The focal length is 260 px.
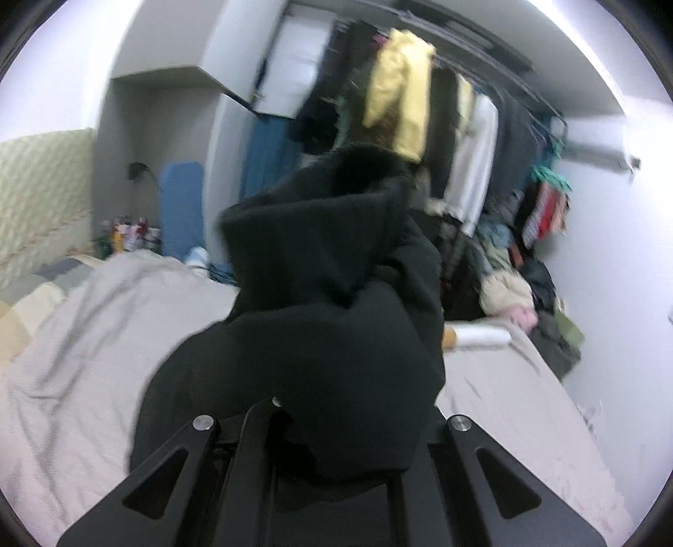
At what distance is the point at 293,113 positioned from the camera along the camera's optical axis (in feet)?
5.166

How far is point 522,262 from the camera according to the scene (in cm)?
156.9

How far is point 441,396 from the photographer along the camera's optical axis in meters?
0.570

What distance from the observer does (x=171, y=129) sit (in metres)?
0.950

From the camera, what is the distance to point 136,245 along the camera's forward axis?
3.213 ft

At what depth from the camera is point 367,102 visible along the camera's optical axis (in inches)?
36.54

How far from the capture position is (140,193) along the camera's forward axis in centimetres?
106.6

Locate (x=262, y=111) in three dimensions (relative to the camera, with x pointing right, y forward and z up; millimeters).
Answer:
(-497, 1537, 1244)

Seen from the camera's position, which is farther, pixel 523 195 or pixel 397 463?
pixel 523 195

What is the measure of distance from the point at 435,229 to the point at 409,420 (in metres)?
1.850

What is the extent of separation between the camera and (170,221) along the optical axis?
84.2cm

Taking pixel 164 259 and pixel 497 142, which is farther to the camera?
pixel 497 142

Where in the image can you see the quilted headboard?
[38,185]

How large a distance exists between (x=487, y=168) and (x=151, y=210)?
1.755 m

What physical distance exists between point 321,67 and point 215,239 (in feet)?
4.772

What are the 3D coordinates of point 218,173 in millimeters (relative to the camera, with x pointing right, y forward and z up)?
(-623, 1253, 609)

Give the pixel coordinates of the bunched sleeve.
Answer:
(328, 328)

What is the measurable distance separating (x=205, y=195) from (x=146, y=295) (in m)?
0.735
